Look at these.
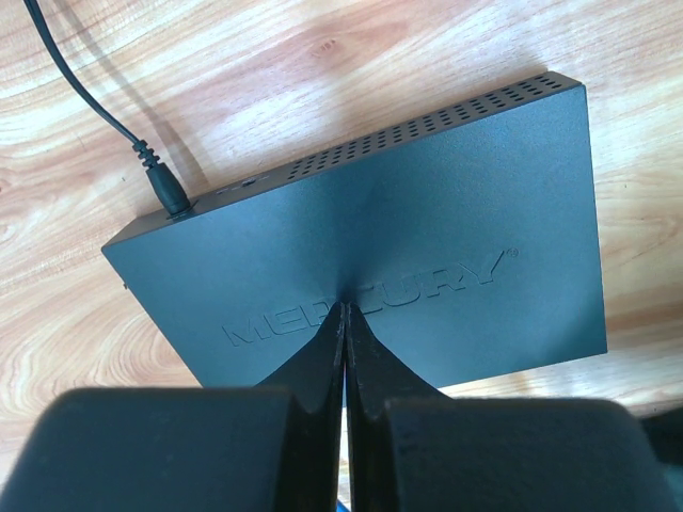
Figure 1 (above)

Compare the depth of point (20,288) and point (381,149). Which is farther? The more distant is point (20,288).
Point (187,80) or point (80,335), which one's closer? Point (187,80).
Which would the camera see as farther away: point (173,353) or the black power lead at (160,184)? I'd go with point (173,353).
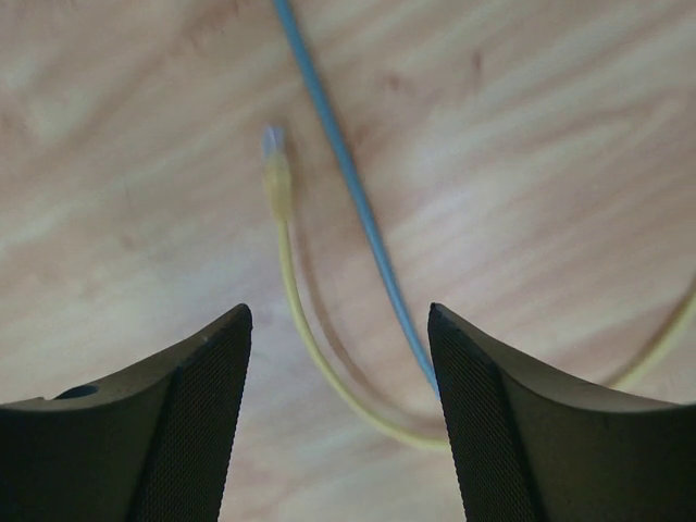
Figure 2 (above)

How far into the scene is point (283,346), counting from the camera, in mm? 246 mm from the camera.
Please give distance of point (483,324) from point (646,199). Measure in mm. ~108 mm
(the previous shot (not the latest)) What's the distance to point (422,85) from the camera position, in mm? Estimated at 133 mm.
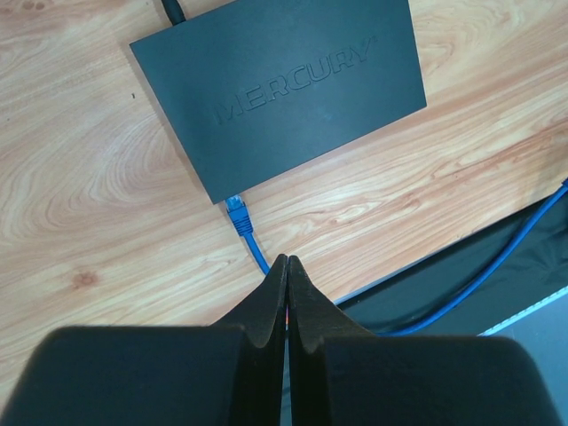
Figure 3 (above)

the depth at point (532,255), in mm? The camera is 351 mm from point (532,255).
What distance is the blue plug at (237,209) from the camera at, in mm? I'd say 234 mm.
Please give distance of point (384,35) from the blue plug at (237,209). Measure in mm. That's roughly 142 mm.
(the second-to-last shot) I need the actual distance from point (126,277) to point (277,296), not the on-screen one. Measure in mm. About 85 mm apart.
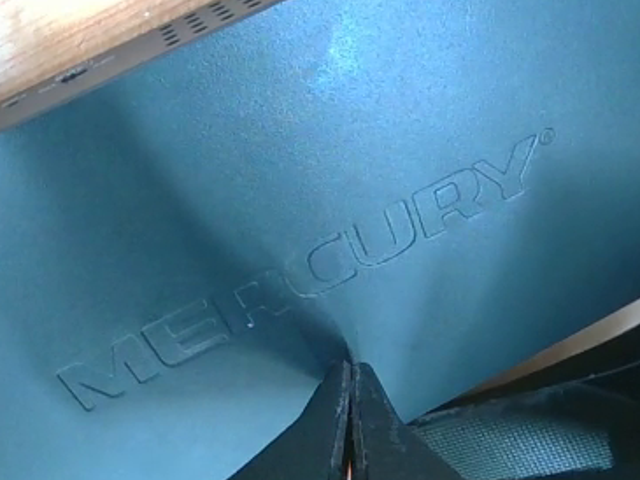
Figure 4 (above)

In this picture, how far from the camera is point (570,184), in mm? Close to 144 mm.
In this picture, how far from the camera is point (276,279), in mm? I'd estimate 135 mm.
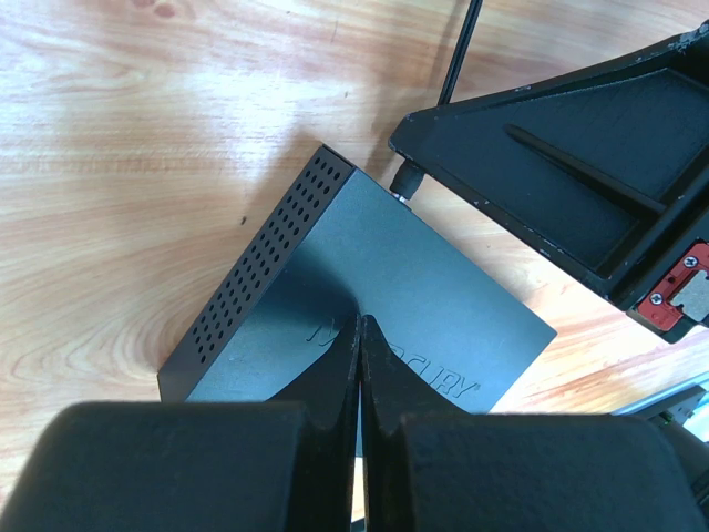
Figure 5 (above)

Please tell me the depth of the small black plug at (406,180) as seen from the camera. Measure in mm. 141 mm, roughly.
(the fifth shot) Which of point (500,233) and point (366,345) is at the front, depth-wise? That would be point (366,345).
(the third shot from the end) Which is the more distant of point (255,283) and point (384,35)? Point (255,283) sits farther back.
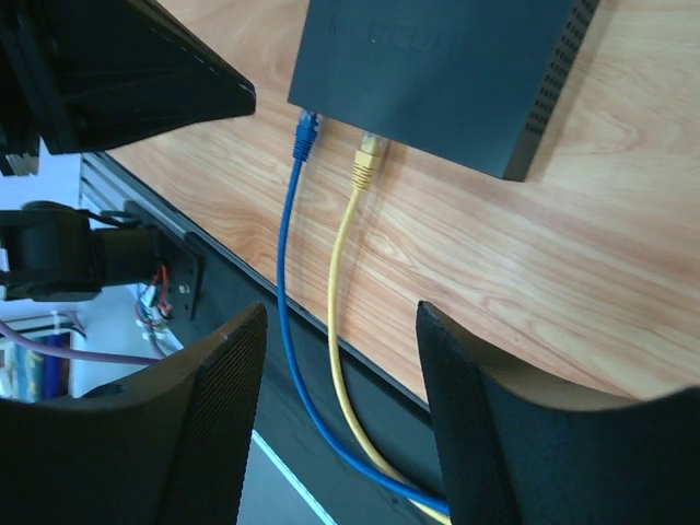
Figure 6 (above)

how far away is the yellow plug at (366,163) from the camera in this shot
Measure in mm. I'd estimate 245 mm.
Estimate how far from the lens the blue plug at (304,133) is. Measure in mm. It's 281 mm away.
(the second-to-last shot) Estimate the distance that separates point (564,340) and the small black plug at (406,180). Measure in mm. Best guess: 202 mm.
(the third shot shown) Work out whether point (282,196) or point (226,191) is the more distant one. Point (282,196).
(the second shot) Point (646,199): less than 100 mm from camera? Nope
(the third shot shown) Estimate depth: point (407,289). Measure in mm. About 325 mm from the camera.
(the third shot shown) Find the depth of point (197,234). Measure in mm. Maybe 250 mm.
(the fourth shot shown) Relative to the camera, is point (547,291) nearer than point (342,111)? Nope
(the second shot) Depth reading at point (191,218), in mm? Roughly 225 mm.
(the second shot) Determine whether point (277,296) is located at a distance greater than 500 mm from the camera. Nope
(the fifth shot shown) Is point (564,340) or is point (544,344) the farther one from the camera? Probably point (564,340).
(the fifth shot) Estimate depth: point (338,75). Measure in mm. It's about 129 mm away.
